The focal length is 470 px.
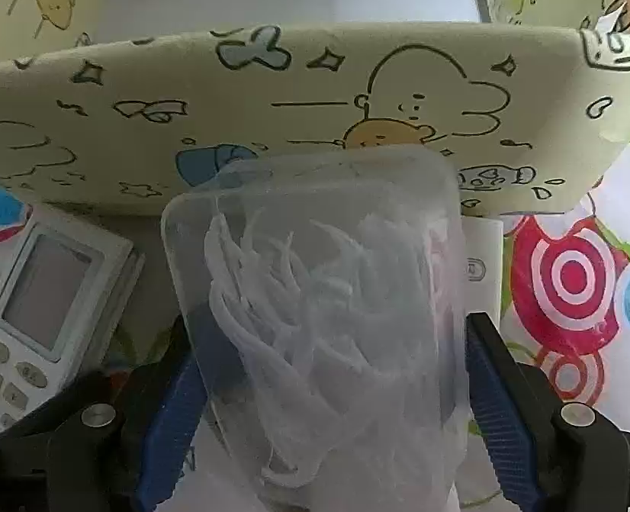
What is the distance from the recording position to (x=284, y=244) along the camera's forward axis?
3.66 inches

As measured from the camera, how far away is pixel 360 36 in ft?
0.232

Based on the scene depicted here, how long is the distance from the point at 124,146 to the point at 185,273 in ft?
0.114

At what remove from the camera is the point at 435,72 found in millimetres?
75

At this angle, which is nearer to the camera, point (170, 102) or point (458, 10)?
point (170, 102)

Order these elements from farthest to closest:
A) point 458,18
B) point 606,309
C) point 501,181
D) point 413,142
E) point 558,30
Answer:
point 458,18
point 606,309
point 501,181
point 413,142
point 558,30

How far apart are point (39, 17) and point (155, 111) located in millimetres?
102

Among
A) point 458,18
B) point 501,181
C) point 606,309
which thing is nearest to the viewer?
point 501,181

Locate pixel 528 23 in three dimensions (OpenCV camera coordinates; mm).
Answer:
(70, -75, 129)

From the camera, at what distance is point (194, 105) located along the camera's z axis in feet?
0.286

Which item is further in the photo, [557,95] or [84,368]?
[84,368]

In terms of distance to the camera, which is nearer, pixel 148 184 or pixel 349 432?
pixel 349 432

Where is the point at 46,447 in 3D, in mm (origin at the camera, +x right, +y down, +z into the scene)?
(-48, 35, 69)

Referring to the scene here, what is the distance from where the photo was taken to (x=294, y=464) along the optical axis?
0.361 feet

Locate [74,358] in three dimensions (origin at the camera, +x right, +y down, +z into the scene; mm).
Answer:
(-76, 34, 132)

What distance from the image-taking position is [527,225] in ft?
0.536

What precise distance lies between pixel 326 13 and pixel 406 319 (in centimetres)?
14.9

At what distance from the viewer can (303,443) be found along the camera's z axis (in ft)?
0.350

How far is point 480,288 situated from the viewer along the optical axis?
5.32 inches

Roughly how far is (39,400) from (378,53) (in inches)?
5.48

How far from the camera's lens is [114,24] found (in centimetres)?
18.2

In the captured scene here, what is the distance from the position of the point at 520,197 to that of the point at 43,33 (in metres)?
0.176

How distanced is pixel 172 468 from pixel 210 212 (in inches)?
2.06
